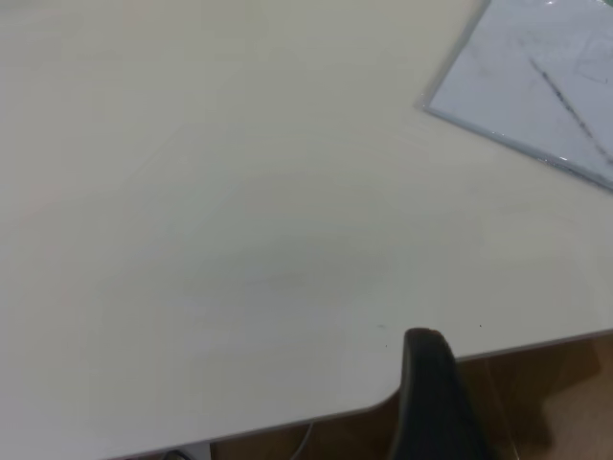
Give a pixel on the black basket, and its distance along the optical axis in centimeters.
I can't tell, because I don't see any black basket.
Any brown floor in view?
Yes.
